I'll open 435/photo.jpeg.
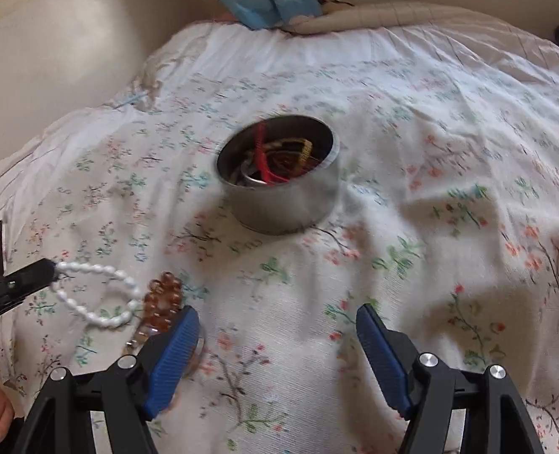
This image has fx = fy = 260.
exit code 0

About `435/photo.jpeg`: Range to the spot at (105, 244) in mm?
260 millimeters
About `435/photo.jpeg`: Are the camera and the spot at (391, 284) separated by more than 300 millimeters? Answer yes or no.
No
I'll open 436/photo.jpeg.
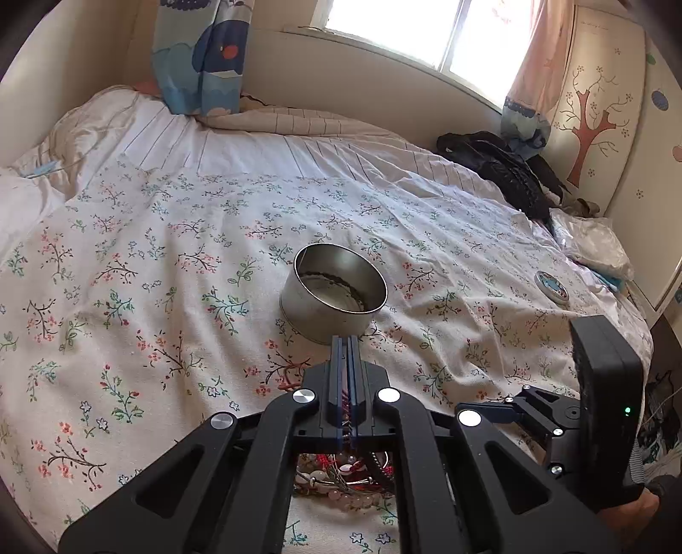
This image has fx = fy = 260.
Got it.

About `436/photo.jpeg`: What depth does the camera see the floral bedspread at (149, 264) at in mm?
250 millimeters
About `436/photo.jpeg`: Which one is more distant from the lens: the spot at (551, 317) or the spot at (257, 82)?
The spot at (257, 82)
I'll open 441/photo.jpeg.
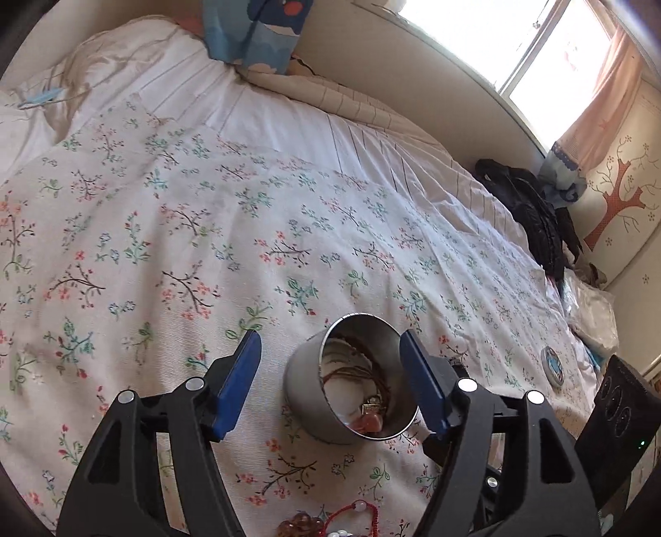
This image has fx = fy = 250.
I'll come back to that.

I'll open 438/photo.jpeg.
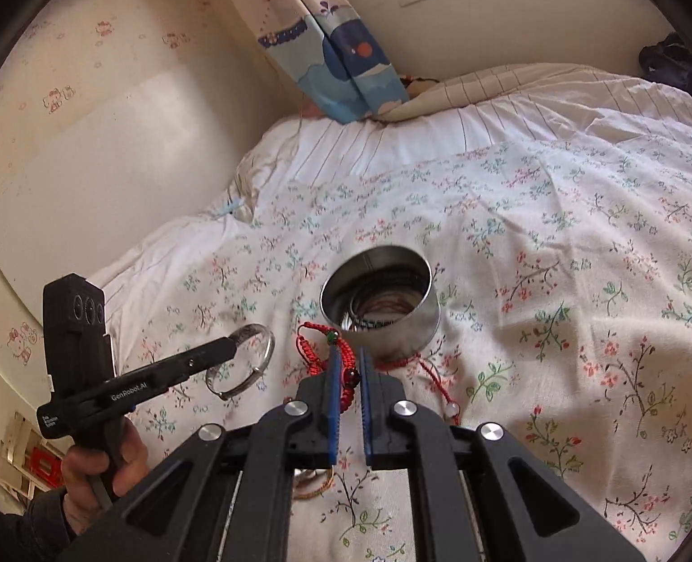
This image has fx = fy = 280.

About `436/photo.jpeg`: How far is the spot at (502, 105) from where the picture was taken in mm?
1043 millimeters
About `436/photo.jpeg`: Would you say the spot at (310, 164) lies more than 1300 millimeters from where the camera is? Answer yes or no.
No
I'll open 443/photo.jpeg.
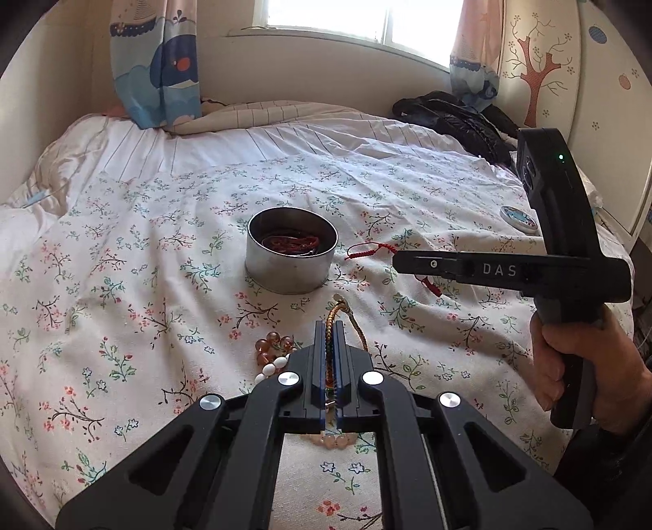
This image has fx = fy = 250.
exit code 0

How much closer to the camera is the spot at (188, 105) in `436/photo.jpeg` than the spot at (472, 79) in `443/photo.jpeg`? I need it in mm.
308 millimeters
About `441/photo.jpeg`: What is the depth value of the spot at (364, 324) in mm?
202 millimeters
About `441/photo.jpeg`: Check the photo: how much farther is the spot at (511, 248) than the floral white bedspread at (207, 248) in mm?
420 millimeters
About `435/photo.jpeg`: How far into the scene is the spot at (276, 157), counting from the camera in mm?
222 millimeters
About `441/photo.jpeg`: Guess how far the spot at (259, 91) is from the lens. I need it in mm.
547 millimeters
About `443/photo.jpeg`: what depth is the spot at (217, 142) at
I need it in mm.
638 millimeters
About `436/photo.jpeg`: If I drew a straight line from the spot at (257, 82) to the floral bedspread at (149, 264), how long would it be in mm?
906 millimeters
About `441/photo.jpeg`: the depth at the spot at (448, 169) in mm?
670 millimeters
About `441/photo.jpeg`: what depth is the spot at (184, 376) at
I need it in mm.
136 millimeters
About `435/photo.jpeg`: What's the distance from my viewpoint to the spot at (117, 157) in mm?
371 millimeters
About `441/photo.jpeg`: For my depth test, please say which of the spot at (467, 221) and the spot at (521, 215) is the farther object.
The spot at (521, 215)
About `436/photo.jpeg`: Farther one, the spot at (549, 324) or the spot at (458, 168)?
The spot at (458, 168)
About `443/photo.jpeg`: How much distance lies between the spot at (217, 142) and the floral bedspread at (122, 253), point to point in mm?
531 millimeters
